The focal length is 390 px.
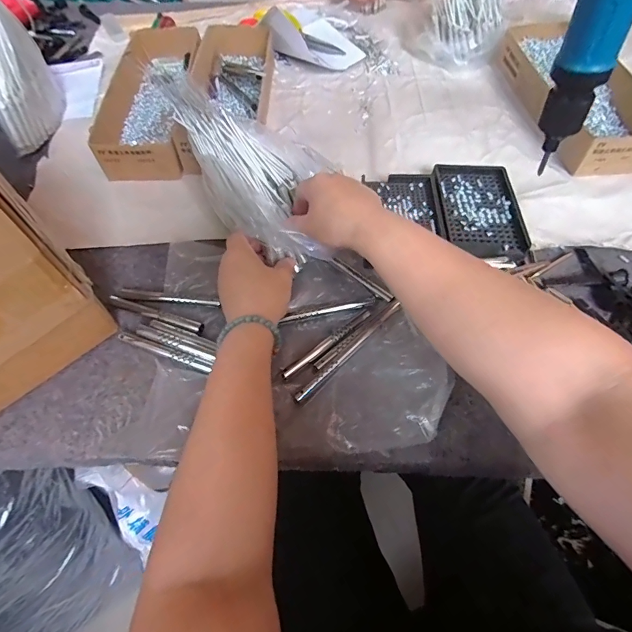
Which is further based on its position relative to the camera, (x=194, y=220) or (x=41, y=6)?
(x=41, y=6)

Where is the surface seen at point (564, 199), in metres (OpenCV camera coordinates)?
(0.307, -0.144, 0.485)

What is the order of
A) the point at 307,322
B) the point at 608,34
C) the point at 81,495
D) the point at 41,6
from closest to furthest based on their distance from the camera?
the point at 608,34 < the point at 307,322 < the point at 81,495 < the point at 41,6

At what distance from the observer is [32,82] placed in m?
0.54

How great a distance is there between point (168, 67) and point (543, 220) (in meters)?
0.64

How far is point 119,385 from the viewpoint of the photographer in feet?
1.24

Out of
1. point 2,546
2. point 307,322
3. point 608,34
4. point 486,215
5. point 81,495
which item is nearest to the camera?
point 608,34

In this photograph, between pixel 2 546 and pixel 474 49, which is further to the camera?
pixel 474 49

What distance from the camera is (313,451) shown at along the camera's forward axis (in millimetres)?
341

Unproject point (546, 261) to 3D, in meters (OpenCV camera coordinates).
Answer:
(0.261, -0.062, 0.444)

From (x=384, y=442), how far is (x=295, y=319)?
149 millimetres

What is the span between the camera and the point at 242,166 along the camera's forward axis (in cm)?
41.4

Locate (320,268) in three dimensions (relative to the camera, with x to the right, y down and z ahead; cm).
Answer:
(0.5, -5.4, 44.9)

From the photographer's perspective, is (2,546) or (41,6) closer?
(2,546)

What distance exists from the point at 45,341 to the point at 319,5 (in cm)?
81.4

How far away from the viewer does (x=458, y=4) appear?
1.980 ft

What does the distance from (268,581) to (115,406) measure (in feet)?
0.68

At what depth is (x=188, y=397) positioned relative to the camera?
1.175 ft

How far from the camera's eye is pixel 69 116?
2.020 ft

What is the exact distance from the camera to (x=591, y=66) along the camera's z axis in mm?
225

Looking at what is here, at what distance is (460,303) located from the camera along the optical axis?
0.880 ft

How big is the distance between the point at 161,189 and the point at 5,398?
0.30 metres

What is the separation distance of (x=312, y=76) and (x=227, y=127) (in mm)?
340
